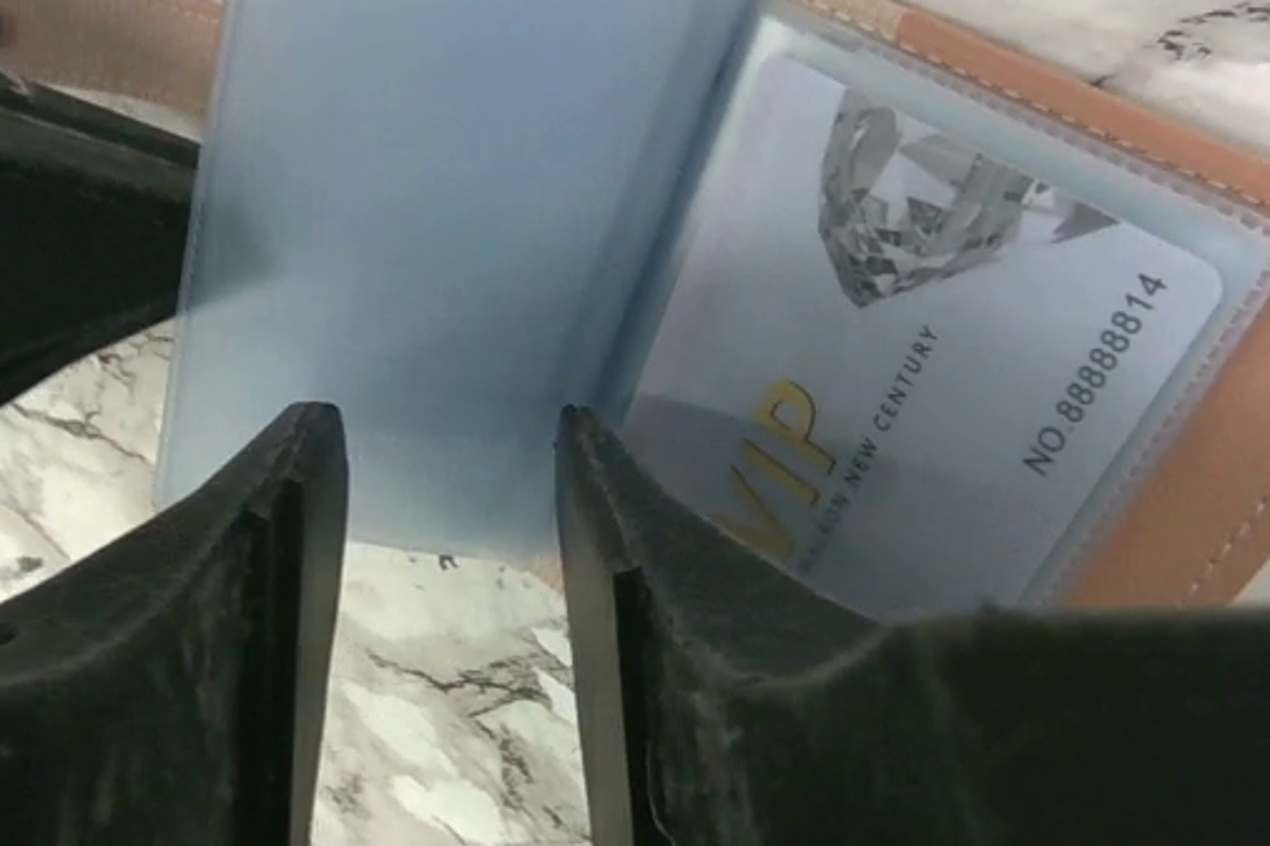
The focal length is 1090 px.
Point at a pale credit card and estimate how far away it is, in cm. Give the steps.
Location: (927, 327)
Edges: (679, 262), (1111, 471)
Span in the image = √((1111 - 679)² + (471 - 262)²) = 480 px
Physical span ≈ 5.5 cm
Distance from the camera = focal length · physical span / span in the image = 1090 · 5.5 / 480 = 12.5 cm
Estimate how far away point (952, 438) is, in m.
0.125
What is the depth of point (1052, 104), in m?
0.118
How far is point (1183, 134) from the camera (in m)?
0.109
